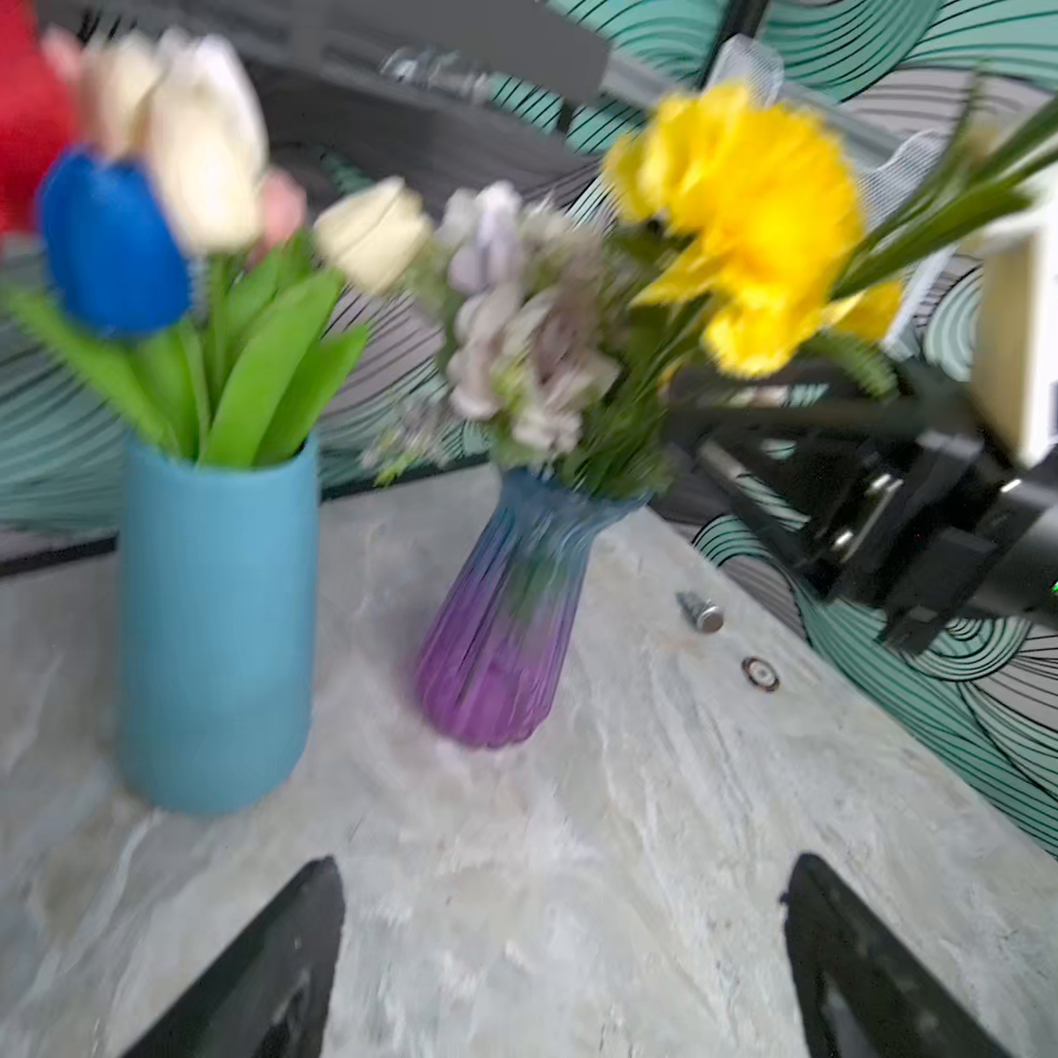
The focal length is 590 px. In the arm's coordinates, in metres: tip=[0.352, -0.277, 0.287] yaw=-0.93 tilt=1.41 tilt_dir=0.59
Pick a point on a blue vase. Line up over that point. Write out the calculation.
Blue vase: at (218, 531)
Where the gripper would land: below the image
Offset right in the image ≈ -0.119 m
Offset up in the image ≈ 0.146 m
Image right, in the arm's axes = (cos(yaw), sin(yaw)) = (cos(-0.93), sin(-0.93)) = (0.598, -0.802)
Image up, in the arm's axes = (-sin(yaw), cos(yaw)) = (0.802, 0.598)
Move = offset right * image right + offset up * image up = -0.119 * (0.598, -0.802) + 0.146 * (0.802, 0.598) = (0.046, 0.183) m
New position = tip + move = (0.352, -0.277) + (0.046, 0.183) = (0.398, -0.094) m
Distance to move = sqrt(0.046^2 + 0.183^2) = 0.189 m
Lined up already (within 0.02 m)? 0.189 >= 0.02, so no
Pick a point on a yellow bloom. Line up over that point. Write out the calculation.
Yellow bloom: at (735, 170)
Where the gripper would land: below the image
Offset right in the image ≈ 0.016 m
Offset up in the image ≈ 0.123 m
Image right, in the arm's axes = (cos(yaw), sin(yaw)) = (cos(-0.93), sin(-0.93)) = (0.598, -0.802)
Image up, in the arm's axes = (-sin(yaw), cos(yaw)) = (0.802, 0.598)
Move = offset right * image right + offset up * image up = 0.016 * (0.598, -0.802) + 0.123 * (0.802, 0.598) = (0.108, 0.061) m
New position = tip + move = (0.352, -0.277) + (0.108, 0.061) = (0.460, -0.216) m
Distance to move = sqrt(0.108^2 + 0.061^2) = 0.124 m
Lined up already (within 0.02 m)? 0.124 >= 0.02, so no
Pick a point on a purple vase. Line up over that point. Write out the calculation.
Purple vase: at (495, 648)
Where the gripper would land: below the image
Offset right in the image ≈ 0.013 m
Offset up in the image ≈ 0.223 m
Image right, in the arm's axes = (cos(yaw), sin(yaw)) = (cos(-0.93), sin(-0.93)) = (0.598, -0.802)
Image up, in the arm's axes = (-sin(yaw), cos(yaw)) = (0.802, 0.598)
Move = offset right * image right + offset up * image up = 0.013 * (0.598, -0.802) + 0.223 * (0.802, 0.598) = (0.187, 0.123) m
New position = tip + move = (0.352, -0.277) + (0.187, 0.123) = (0.539, -0.154) m
Distance to move = sqrt(0.187^2 + 0.123^2) = 0.224 m
Lined up already (within 0.02 m)? 0.224 >= 0.02, so no
